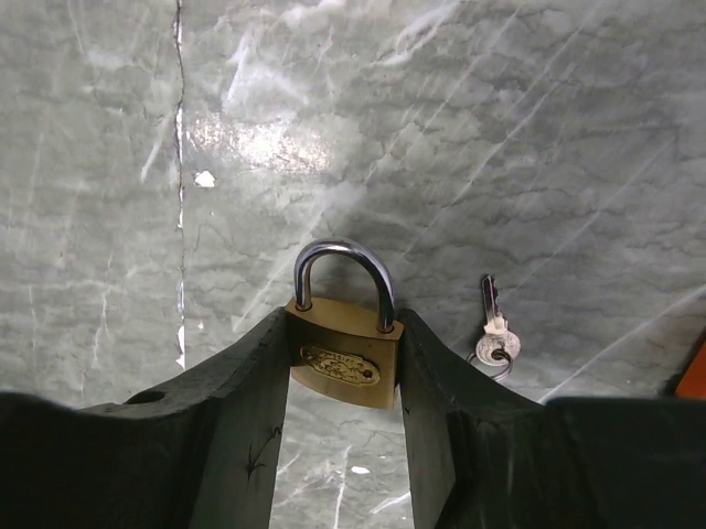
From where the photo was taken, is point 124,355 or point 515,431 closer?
point 515,431

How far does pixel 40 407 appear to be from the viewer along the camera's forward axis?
0.036 m

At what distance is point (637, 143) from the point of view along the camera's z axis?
0.111 m

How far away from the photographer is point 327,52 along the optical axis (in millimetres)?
113

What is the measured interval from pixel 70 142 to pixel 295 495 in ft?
0.599

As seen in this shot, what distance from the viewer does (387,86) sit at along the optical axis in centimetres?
11.4

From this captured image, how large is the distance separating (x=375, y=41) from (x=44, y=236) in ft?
0.459

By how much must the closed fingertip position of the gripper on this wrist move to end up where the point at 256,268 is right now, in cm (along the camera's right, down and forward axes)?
(-3.1, -1.6, 0.1)

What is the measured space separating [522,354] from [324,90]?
0.350 feet

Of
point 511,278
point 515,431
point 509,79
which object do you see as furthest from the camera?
point 511,278

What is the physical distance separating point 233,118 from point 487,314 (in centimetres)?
9.9

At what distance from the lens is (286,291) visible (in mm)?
153

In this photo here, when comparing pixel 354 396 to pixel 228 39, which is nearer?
pixel 228 39

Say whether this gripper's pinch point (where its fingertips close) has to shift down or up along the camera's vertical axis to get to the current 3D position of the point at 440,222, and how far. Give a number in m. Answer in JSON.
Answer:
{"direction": "up", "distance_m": 0.031}

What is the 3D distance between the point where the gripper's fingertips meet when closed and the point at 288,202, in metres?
0.043

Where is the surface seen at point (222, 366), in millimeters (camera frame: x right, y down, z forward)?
(-29, 22, 91)

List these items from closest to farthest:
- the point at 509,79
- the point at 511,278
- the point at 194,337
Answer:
1. the point at 509,79
2. the point at 511,278
3. the point at 194,337

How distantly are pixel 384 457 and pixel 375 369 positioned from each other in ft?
0.255

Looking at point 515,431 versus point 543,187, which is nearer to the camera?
point 515,431

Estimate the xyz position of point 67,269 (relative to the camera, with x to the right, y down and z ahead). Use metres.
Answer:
(-0.113, 0.003, 0.166)

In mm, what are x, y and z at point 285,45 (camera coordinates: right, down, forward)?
(-20, -57, 114)

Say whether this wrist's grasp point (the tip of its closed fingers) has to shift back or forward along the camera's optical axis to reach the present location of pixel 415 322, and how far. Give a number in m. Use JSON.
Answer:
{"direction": "back", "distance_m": 0.025}

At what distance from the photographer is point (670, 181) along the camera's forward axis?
0.373 feet

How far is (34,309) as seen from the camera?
7.12 inches

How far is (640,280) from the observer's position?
5.06 inches

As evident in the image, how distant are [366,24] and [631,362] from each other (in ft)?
0.436

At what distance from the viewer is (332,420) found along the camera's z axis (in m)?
0.182
